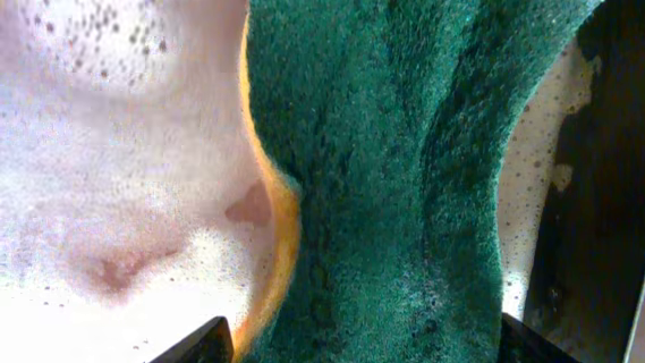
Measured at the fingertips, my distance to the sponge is 6 centimetres.
